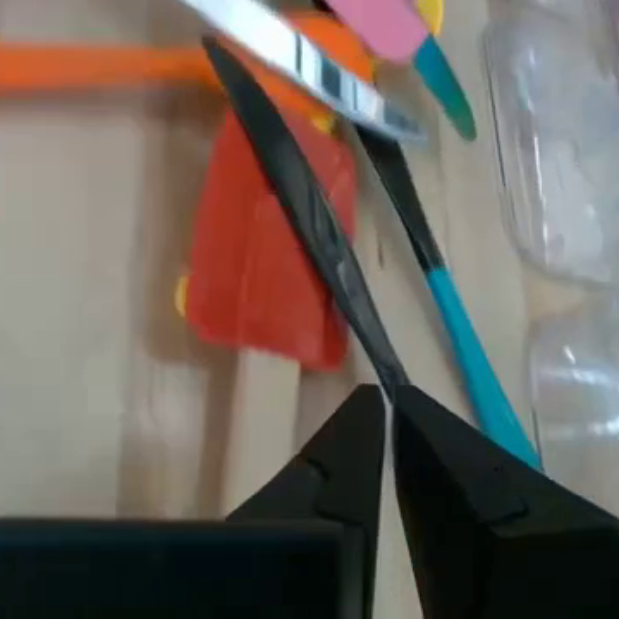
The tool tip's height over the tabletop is 8 centimeters.
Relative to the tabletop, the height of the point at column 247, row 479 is 0 centimeters.
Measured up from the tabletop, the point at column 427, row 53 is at 2 centimeters.
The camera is 17 centimeters above the tabletop.
